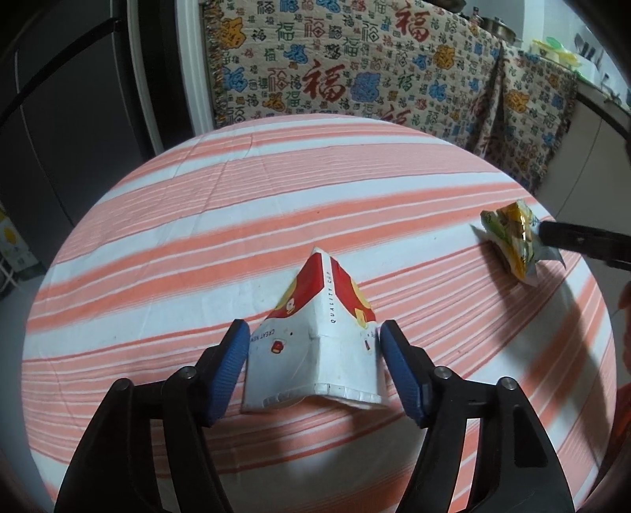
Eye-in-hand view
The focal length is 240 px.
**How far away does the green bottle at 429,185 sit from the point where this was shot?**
This image doesn't seem to have a green bottle in it.

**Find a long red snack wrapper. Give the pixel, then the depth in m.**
This image doesn't seem to have a long red snack wrapper in it.

**Give a pixel on the round striped table, and its distance along the optical axis in m.**
236,220, 0.171 metres

